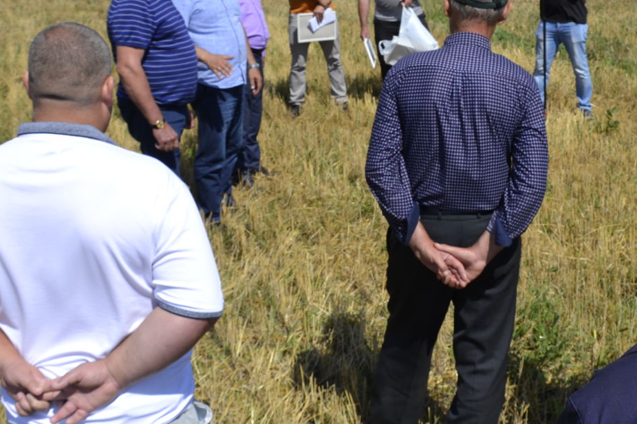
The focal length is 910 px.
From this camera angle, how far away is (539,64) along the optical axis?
25.1ft

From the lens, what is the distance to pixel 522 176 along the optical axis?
2928 millimetres

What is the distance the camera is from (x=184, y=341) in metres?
2.11

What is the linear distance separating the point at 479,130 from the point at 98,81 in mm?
1217

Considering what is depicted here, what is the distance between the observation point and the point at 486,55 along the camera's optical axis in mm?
2879

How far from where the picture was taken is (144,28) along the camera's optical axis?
477 centimetres

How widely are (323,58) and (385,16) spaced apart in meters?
3.38

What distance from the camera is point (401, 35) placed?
183 inches

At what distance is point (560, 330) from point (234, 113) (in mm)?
2566

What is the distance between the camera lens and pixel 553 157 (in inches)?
258

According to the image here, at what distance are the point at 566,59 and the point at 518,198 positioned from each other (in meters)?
7.68

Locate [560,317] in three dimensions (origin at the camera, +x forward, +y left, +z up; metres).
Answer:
(4.27, -1.16, -0.51)

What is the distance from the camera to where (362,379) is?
3999mm

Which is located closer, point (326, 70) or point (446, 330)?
point (446, 330)

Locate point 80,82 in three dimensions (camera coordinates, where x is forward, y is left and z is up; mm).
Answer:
(2156, 533, 296)

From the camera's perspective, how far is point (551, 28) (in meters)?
7.21

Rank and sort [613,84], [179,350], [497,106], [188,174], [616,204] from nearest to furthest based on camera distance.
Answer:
[179,350] < [497,106] < [616,204] < [188,174] < [613,84]

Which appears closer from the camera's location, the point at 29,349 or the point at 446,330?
the point at 29,349

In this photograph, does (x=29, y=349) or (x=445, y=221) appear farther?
(x=445, y=221)

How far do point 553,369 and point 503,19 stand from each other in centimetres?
168

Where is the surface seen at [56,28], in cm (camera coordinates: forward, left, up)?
(224, 61, 44)

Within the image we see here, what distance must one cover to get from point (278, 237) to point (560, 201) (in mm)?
1807

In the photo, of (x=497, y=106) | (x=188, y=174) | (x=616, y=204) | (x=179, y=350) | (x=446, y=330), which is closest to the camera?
(x=179, y=350)
